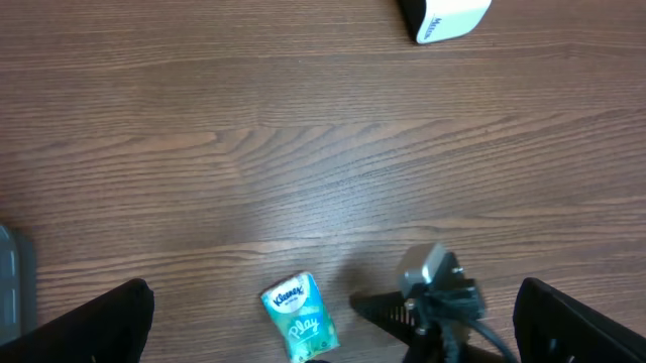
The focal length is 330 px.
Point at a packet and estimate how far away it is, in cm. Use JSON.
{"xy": [293, 301], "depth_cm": 30.3}
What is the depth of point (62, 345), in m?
0.060
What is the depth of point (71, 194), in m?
0.322
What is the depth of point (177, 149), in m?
0.346
